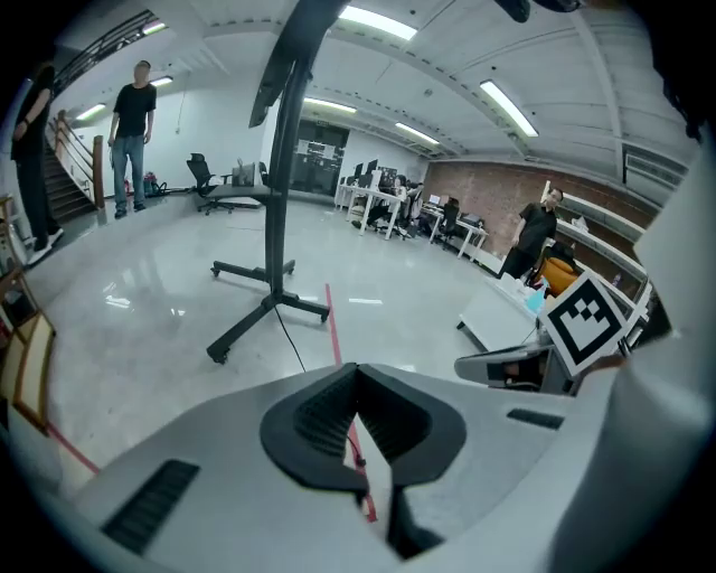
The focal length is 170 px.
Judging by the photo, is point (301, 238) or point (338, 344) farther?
point (301, 238)

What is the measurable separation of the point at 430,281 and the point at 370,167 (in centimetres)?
230.5

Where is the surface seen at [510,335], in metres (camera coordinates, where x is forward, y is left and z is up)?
(0.786, -0.927, -0.309)

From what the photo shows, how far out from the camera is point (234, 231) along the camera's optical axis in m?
1.756

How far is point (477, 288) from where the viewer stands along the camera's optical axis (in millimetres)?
2129

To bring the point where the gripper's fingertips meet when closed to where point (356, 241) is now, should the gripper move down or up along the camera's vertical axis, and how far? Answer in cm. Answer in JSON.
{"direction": "up", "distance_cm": 69.0}

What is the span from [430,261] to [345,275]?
5.752ft

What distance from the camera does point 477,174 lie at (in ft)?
11.341

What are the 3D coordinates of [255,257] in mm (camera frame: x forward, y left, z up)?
(1340, 883, 228)

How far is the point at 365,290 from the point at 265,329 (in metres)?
0.782

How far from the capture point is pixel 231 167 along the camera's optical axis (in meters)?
2.339

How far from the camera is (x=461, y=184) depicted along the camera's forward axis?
3956 millimetres

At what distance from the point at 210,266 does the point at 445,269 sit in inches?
114.31

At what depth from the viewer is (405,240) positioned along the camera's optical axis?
3535 mm

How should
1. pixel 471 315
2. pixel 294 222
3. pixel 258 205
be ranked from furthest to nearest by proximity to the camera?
pixel 258 205
pixel 294 222
pixel 471 315

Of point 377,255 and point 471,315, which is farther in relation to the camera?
point 377,255

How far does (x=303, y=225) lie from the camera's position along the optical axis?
257.3 cm

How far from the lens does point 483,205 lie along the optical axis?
11.071 feet

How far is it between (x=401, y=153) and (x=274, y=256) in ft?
19.104

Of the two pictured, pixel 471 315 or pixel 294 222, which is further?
pixel 294 222

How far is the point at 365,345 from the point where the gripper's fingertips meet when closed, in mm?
790

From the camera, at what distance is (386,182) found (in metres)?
2.456

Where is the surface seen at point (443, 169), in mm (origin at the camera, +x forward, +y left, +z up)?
(4538, -2831, 3741)

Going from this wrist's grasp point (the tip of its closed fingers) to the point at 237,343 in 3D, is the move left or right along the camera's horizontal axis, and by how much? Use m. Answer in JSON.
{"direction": "left", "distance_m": 0.549}

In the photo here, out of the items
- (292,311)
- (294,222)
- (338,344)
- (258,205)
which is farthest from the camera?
(258,205)

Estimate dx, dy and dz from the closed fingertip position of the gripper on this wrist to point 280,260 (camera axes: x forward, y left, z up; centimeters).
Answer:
(62.8, 36.2, 16.4)

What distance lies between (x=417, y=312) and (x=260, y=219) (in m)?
2.588
